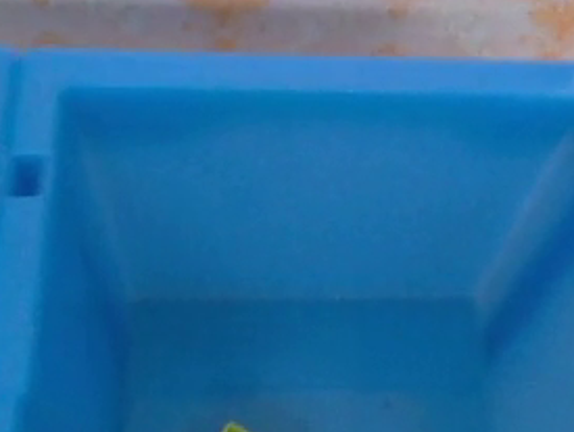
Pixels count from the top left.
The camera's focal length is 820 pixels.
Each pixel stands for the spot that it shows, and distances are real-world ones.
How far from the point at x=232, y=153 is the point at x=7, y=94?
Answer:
5.7cm
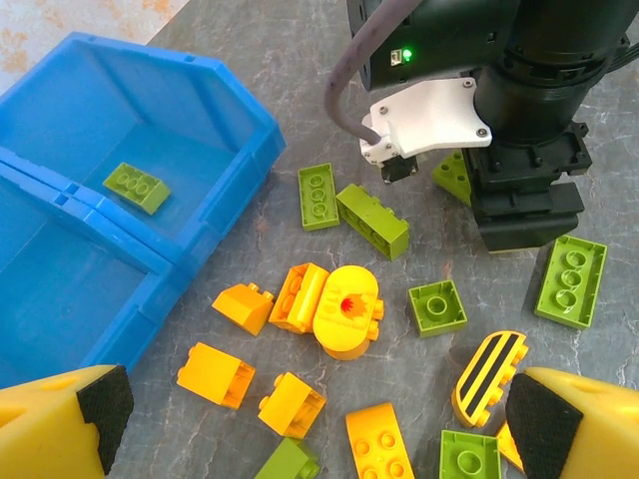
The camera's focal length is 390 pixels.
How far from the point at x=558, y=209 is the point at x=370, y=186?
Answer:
16.0cm
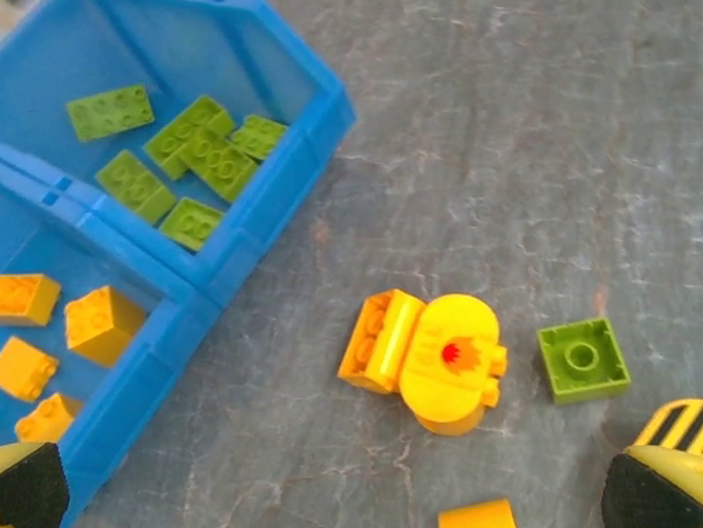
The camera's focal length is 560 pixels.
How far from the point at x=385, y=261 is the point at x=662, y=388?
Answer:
15.6cm
